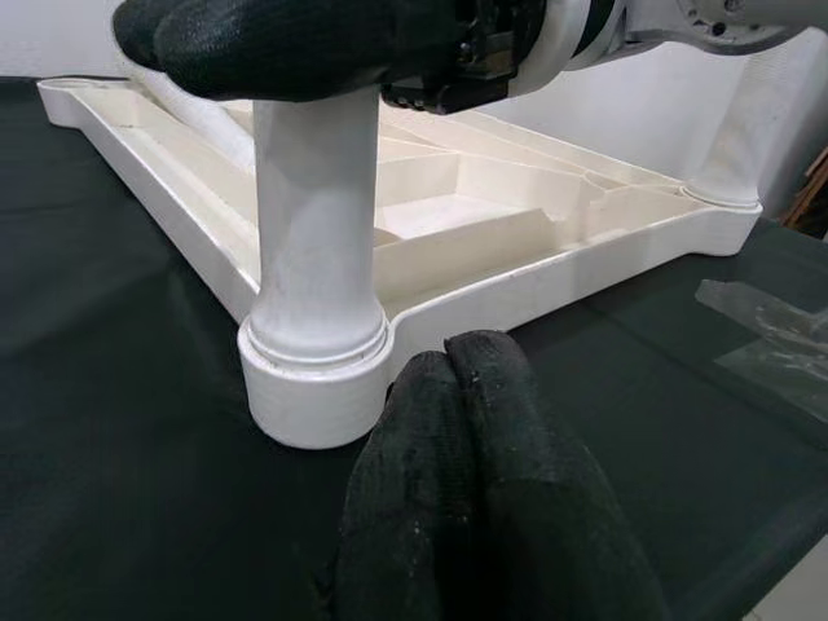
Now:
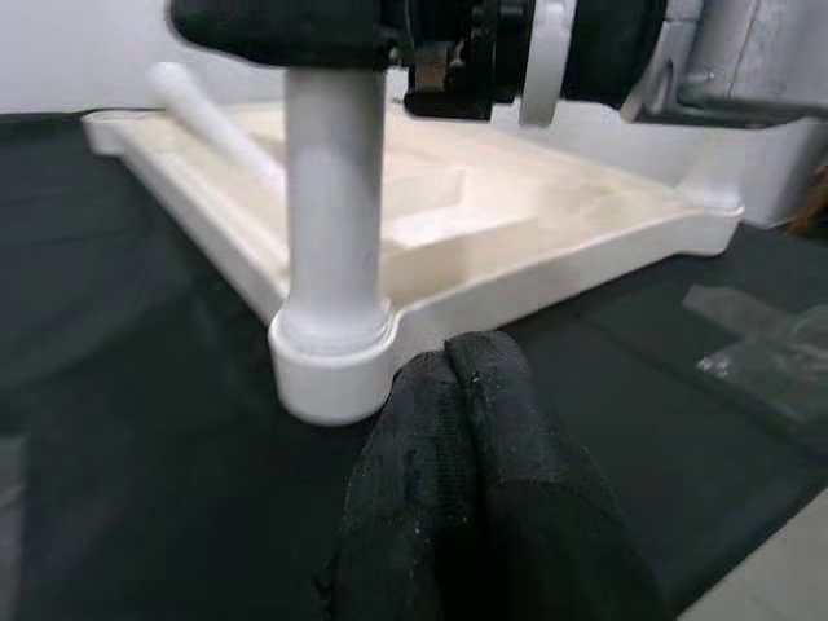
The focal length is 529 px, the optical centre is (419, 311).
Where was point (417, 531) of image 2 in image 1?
on the gripper
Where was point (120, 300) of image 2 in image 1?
[77, 287]
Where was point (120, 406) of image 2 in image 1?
[70, 410]
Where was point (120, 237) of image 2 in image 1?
[81, 216]
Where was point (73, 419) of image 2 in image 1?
[11, 425]
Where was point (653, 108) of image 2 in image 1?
moved
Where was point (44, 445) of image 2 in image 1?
out of view
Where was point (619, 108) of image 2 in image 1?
moved
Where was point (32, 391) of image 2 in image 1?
out of view
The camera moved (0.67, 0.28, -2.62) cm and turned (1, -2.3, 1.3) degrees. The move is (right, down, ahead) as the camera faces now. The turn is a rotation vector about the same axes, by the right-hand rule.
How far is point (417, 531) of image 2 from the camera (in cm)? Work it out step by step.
Same point in image 1: it moves with the camera, so can't triangulate
Estimated depth ≈ 5.8 cm
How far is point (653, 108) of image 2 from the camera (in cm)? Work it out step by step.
Same point in image 1: it moved, so can't triangulate
Estimated depth ≈ 15.6 cm
